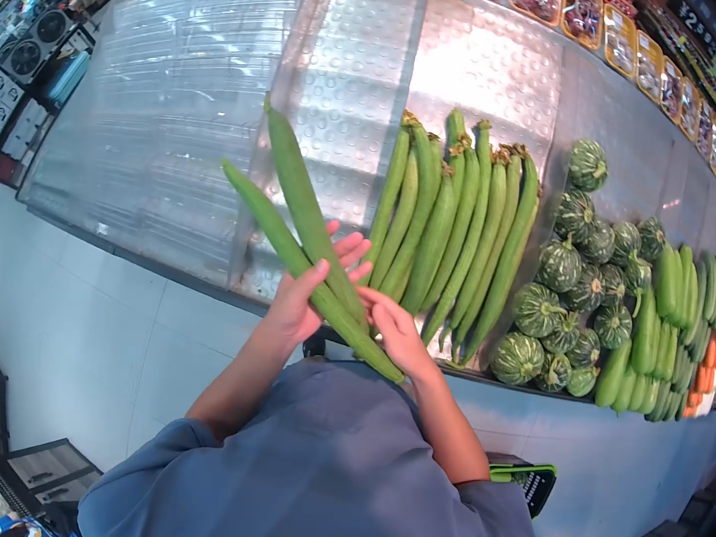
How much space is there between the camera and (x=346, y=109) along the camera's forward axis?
0.55 metres

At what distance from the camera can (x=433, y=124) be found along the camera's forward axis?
1.743 ft

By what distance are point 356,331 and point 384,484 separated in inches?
7.79

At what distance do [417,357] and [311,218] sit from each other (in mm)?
241

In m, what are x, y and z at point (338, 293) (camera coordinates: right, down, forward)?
(-0.024, 0.031, 0.378)

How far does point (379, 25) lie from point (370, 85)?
14.5 centimetres

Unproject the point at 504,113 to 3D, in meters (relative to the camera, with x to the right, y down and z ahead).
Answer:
(0.306, -0.305, 0.508)

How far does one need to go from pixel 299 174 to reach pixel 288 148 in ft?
0.11

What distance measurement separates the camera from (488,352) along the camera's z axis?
2.099 ft

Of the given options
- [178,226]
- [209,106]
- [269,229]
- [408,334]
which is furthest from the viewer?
[178,226]

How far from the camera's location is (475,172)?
529mm

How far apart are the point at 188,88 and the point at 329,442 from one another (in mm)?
740

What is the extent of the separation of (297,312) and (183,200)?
46.9cm

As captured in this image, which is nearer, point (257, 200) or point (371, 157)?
point (257, 200)

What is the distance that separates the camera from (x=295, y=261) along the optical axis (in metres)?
0.36

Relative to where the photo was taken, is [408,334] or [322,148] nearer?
[408,334]

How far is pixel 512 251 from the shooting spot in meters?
0.55

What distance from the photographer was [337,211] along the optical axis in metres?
0.61

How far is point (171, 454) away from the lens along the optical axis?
0.21 metres

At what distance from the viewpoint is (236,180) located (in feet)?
1.19

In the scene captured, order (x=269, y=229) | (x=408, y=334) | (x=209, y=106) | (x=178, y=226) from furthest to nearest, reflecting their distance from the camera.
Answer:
1. (x=178, y=226)
2. (x=209, y=106)
3. (x=408, y=334)
4. (x=269, y=229)

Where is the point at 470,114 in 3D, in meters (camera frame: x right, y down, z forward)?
(0.237, -0.304, 0.528)

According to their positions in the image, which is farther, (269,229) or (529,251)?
(529,251)
